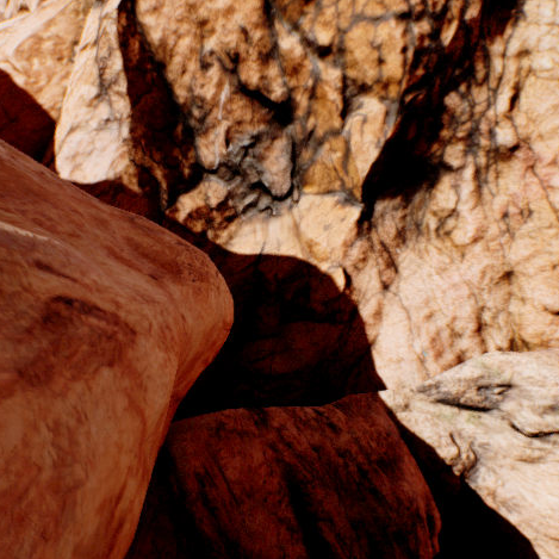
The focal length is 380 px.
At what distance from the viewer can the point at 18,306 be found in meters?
2.31

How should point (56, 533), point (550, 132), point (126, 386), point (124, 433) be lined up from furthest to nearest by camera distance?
point (550, 132) → point (126, 386) → point (124, 433) → point (56, 533)

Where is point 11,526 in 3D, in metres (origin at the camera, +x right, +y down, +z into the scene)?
(-1.27, 1.16, 1.61)

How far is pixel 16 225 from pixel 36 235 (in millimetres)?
154

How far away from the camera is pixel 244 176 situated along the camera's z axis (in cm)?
1745

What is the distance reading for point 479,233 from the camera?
577 inches

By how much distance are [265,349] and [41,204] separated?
10.5 metres

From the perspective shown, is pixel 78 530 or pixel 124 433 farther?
pixel 124 433

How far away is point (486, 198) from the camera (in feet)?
48.3

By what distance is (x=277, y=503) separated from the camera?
298 inches

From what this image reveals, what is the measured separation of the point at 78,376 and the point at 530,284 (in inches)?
614

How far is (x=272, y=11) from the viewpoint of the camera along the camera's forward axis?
1392 cm

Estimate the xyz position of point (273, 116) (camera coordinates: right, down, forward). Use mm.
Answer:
(-315, -6363, 15756)

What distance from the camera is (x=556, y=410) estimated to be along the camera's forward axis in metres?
10.7

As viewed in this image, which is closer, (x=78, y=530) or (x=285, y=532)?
(x=78, y=530)

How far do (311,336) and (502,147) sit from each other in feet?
30.6

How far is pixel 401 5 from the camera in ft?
40.8

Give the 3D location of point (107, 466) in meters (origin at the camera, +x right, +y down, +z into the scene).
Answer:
(-1.17, 1.28, 2.42)

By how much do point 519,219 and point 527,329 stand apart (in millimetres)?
3946

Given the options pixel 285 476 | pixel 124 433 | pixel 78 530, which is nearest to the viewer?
pixel 78 530

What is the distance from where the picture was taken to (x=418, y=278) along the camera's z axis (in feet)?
48.8

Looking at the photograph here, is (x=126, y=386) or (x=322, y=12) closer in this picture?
(x=126, y=386)

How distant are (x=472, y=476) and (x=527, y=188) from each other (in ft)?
32.8
